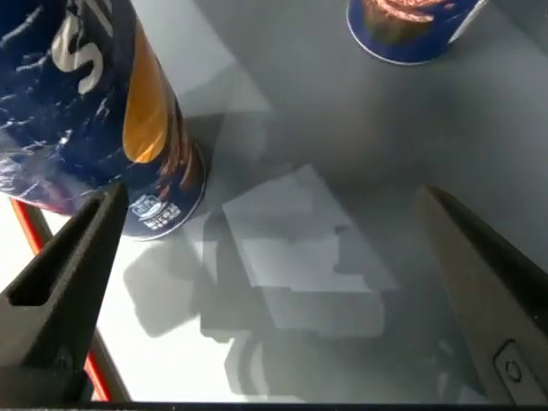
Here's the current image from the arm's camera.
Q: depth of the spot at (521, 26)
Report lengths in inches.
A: Roughly 9.1 in.
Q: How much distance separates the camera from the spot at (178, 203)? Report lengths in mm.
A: I'd estimate 172 mm.
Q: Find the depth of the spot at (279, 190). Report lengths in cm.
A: Close to 21.0 cm.
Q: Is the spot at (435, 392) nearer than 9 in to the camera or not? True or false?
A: true
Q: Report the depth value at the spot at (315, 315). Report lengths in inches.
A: Maybe 7.6 in.
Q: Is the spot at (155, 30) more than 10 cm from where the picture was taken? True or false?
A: true
